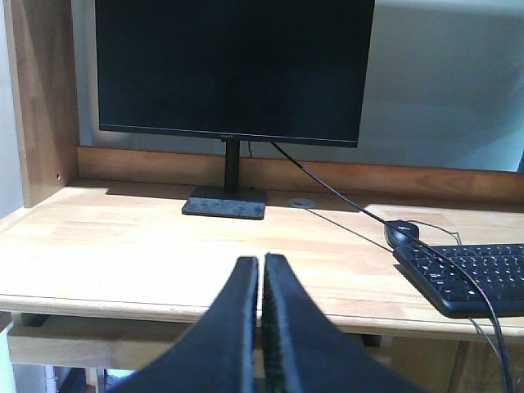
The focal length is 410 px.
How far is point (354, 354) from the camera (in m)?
0.070
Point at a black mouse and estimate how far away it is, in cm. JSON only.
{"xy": [399, 236], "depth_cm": 74.1}
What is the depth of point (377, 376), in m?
0.063
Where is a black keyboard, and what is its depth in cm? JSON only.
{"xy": [506, 277], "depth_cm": 60.1}
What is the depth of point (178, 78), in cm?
80.9
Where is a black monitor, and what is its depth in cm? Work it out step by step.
Pixel: (233, 66)
Edges: (98, 110), (361, 110)
Span in the image = 361 - 98 = 263 px
True span: about 53.3 cm
Distance = focal length * true span / span in the image = 410 * 53.3 / 263 = 83.1 cm
